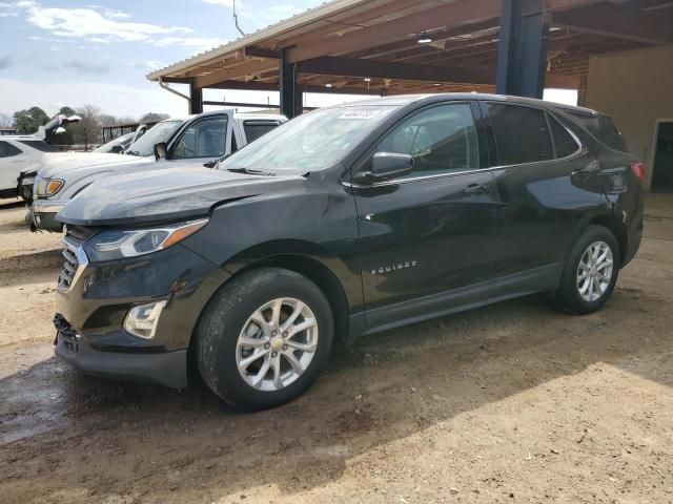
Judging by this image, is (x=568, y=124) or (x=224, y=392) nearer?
(x=224, y=392)

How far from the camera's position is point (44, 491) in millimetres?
2549

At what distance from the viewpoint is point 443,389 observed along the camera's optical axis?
3.52 m

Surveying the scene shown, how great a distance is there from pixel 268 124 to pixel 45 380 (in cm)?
503

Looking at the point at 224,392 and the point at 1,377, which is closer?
the point at 224,392

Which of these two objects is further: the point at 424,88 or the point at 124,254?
the point at 424,88

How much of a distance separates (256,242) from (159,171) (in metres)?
1.22

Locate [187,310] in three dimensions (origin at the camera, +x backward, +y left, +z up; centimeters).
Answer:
(-292, 77, -30)

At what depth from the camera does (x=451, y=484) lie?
258 centimetres

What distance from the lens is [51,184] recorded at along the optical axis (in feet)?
23.4

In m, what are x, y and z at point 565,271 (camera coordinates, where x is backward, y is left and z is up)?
(-4.66, -1.90, -0.16)

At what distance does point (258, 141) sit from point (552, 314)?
116 inches

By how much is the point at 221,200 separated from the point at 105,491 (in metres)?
1.53

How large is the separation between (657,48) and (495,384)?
1443 cm

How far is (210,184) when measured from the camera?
325 centimetres

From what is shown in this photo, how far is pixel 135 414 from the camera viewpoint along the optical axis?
10.7 ft

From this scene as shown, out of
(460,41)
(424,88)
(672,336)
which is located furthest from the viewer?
(424,88)

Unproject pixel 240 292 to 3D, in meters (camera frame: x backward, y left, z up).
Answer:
(-3.03, 0.52, -0.22)

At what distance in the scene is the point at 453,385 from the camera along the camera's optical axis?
3566 millimetres

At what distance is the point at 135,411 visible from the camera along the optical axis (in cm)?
329

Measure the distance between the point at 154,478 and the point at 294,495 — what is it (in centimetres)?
68

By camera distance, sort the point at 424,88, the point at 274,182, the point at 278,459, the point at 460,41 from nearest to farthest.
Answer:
the point at 278,459 → the point at 274,182 → the point at 460,41 → the point at 424,88

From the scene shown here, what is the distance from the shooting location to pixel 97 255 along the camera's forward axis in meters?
2.95
